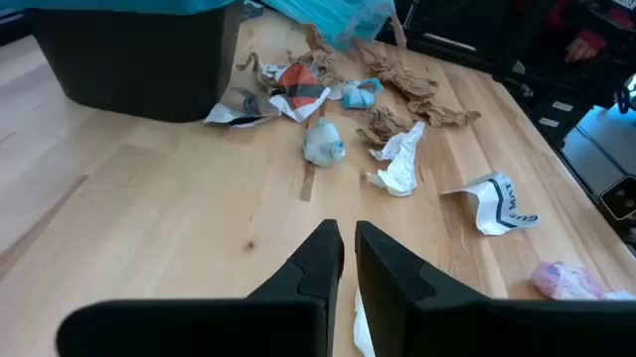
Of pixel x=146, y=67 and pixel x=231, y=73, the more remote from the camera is pixel x=231, y=73.
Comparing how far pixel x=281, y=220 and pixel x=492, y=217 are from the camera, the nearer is pixel x=281, y=220.
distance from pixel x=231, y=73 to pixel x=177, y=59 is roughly 0.114m
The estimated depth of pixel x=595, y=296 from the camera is 0.253m.
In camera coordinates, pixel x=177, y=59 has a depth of 0.274m.
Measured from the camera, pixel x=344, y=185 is 0.316m away.
